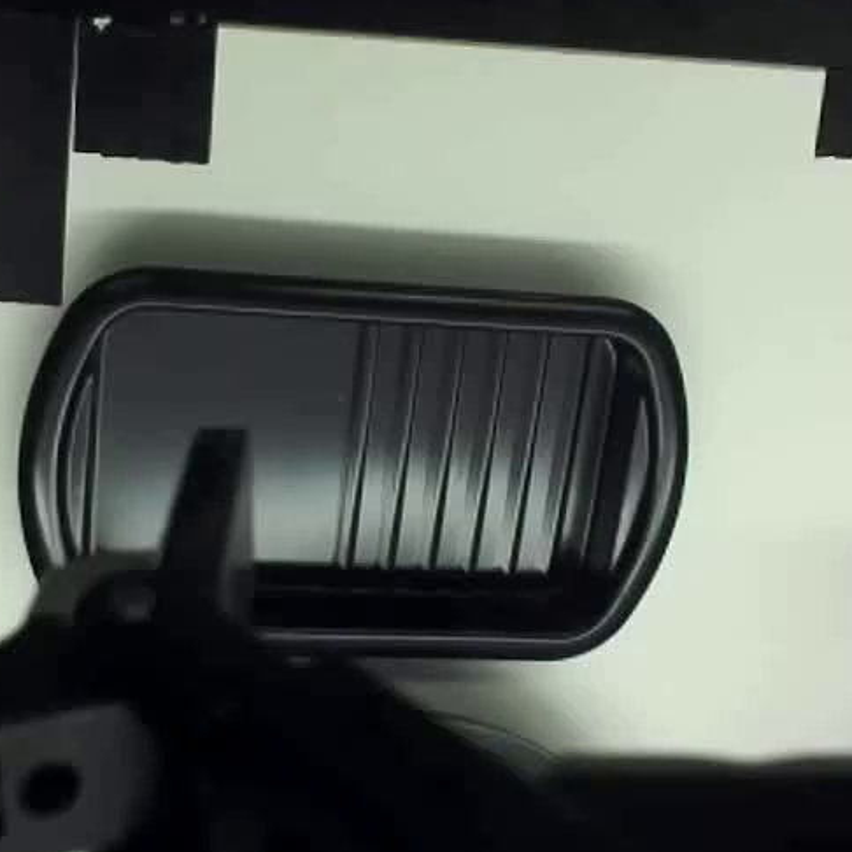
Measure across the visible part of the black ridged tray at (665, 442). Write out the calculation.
Real size ≈ 25.7 cm
Edges: (18, 444), (683, 490)
Apparent size = √((683 - 18)² + (490 - 444)²) = 667 px
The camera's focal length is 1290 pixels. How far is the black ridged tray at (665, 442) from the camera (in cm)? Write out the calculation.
Distance = focal length × real size / apparent size = 1290 × 25.7 / 667 = 49.7 cm
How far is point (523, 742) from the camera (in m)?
0.55
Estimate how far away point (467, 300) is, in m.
0.48
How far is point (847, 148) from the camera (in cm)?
52.0
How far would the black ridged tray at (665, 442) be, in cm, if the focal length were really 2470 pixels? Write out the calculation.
Distance = focal length × real size / apparent size = 2470 × 25.7 / 667 = 95.2 cm
